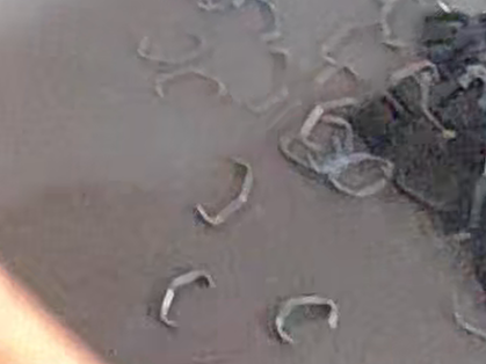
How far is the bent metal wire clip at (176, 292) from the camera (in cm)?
46.4
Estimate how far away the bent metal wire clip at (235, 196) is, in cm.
47.9
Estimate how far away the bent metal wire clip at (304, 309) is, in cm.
46.2
